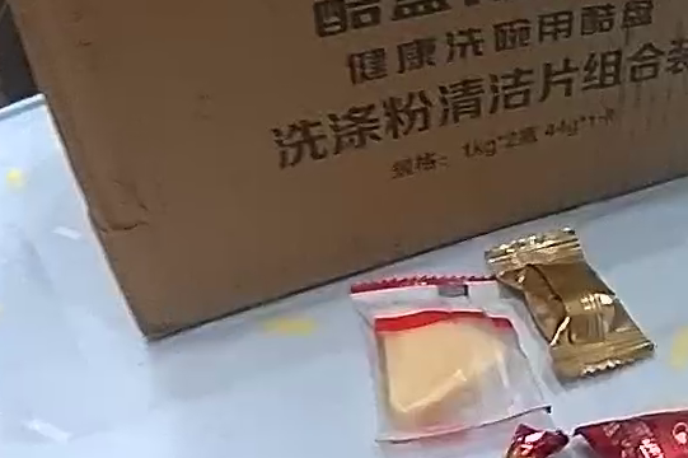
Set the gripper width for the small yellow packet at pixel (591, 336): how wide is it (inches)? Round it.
about 1 in

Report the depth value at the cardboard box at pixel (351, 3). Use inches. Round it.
about 7 in

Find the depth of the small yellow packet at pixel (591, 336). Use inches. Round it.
about 8 in

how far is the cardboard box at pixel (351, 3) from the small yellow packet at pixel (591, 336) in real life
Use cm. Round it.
about 11 cm

